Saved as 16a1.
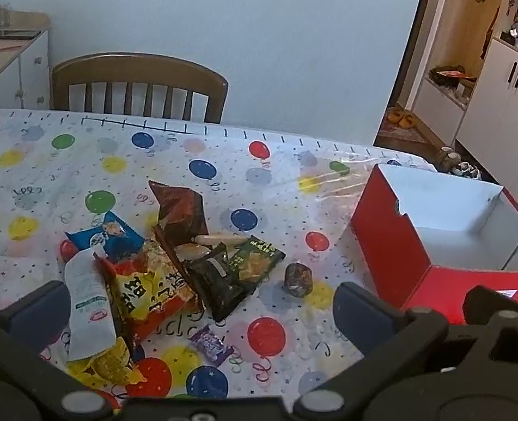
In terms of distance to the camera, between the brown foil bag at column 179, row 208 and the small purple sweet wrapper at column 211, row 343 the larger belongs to the brown foil bag.
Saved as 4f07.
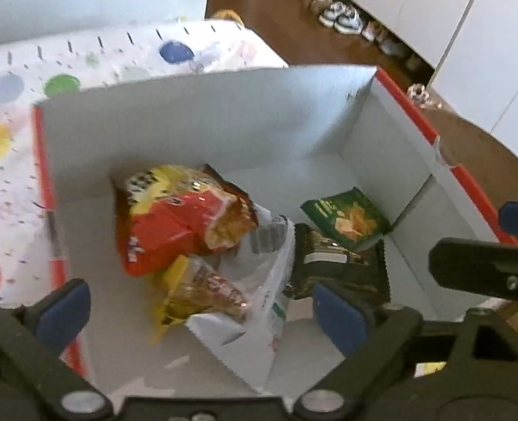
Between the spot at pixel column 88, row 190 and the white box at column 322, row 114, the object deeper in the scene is the white box at column 322, row 114.
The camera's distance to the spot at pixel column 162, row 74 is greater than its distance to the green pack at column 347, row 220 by 10 cm.
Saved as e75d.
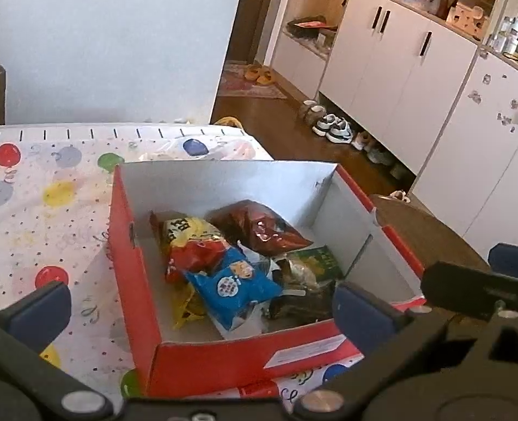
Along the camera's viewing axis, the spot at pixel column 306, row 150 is 233 cm out.
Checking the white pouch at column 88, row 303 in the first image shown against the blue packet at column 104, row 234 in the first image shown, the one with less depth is the white pouch.
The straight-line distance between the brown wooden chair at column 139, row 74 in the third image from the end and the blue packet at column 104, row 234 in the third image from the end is 64 cm.
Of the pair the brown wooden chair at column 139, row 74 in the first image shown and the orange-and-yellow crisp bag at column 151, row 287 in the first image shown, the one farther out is the brown wooden chair.
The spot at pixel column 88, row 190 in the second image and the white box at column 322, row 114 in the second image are 21 cm apart.
